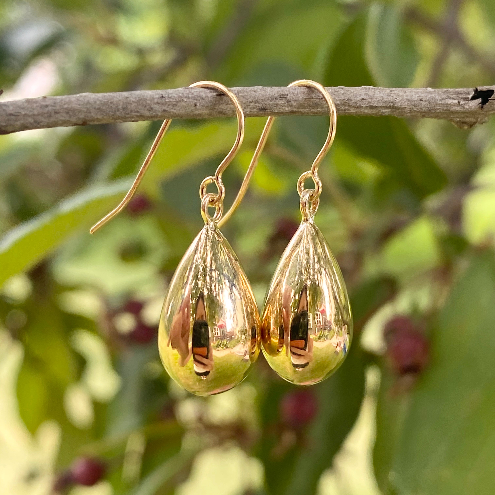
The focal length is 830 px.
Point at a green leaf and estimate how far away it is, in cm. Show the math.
Position in the image: (379, 129)
Endpoints: (336, 43), (421, 197)
Span in the image = sqrt((421 - 336)^2 + (197 - 43)^2) = 176 px
Real span: about 2.6 cm
Depth = focal length * real span / span in the image = 830 * 2.6 / 176 = 12.3 cm
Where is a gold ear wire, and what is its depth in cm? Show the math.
Position in the image: (214, 178)
Endpoints: (91, 232), (244, 119)
Span in the image = sqrt((244 - 91)^2 + (232 - 119)^2) = 190 px
Real span: about 2.0 cm
Depth = focal length * real span / span in the image = 830 * 2.0 / 190 = 8.7 cm
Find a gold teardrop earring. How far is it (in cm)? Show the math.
Position in the image: (206, 291)
Endpoints: (204, 80), (209, 392)
Span in the image = sqrt((209 - 204)^2 + (392 - 80)^2) = 312 px
Real span: about 3.1 cm
Depth = focal length * real span / span in the image = 830 * 3.1 / 312 = 8.2 cm
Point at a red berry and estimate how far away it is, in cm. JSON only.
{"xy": [406, 346], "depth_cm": 11.1}
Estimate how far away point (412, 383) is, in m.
0.115
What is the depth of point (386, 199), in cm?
14.3
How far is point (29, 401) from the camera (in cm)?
16.8
